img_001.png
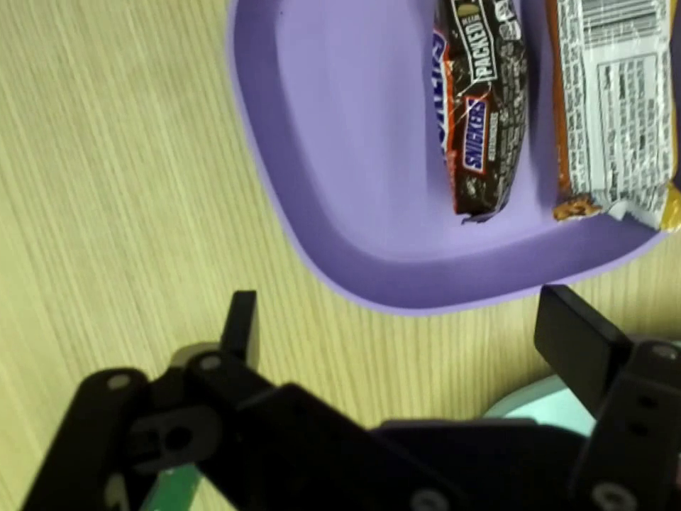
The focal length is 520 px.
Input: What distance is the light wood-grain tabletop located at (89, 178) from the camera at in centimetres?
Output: 25.6 centimetres
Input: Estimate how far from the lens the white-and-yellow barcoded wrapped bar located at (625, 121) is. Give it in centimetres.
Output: 20.8 centimetres
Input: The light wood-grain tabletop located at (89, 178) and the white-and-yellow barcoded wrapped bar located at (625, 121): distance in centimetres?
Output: 24.3 centimetres
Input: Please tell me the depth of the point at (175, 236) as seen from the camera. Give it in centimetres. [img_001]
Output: 26.7 centimetres
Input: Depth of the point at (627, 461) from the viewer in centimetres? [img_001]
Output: 7.8 centimetres
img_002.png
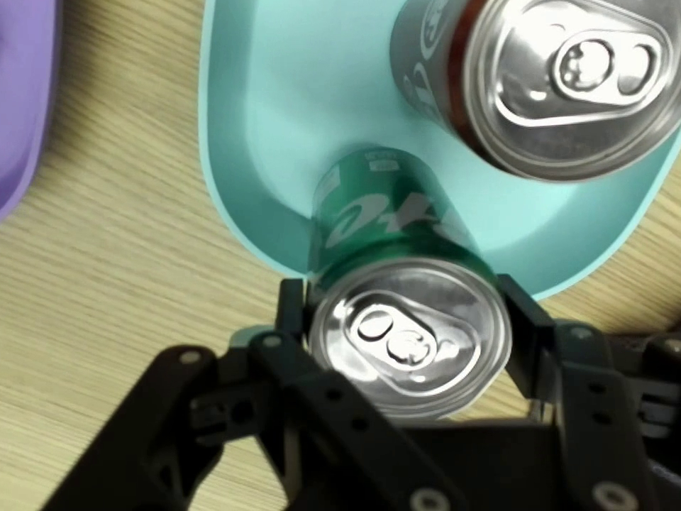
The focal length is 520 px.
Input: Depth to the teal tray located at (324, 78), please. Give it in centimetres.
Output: 21.7 centimetres
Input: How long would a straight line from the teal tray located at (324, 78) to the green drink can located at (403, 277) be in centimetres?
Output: 11.5 centimetres
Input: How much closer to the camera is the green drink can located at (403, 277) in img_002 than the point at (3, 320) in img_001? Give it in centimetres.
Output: 14.9 centimetres
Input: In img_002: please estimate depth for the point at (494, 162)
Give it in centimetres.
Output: 12.9 centimetres
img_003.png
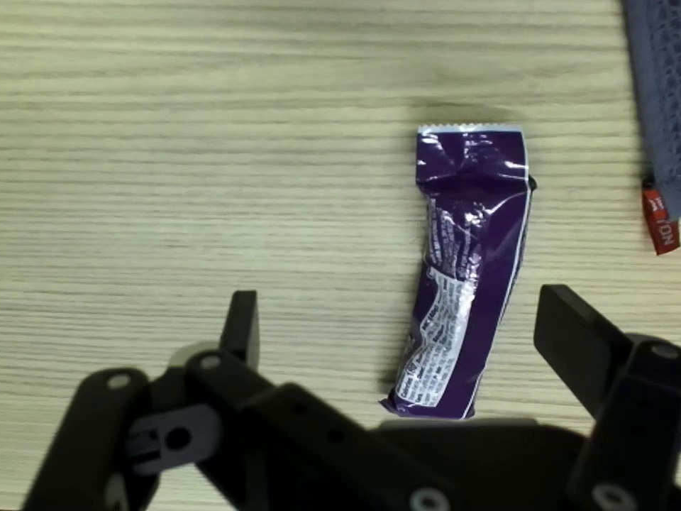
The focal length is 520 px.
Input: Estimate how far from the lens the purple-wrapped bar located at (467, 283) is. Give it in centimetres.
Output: 20.4 centimetres
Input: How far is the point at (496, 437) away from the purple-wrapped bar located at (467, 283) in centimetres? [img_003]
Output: 11.6 centimetres
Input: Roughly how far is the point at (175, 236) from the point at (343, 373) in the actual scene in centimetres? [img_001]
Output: 12.0 centimetres
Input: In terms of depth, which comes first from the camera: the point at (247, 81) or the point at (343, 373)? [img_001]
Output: the point at (247, 81)
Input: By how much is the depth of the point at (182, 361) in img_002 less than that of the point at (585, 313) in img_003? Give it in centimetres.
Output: 2.9 centimetres
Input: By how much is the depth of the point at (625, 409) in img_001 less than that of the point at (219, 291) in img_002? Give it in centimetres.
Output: 16.9 centimetres
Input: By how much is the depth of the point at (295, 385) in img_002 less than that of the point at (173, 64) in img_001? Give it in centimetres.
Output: 13.9 centimetres
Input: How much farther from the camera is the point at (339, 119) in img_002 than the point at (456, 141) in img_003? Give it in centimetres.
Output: 3.2 centimetres
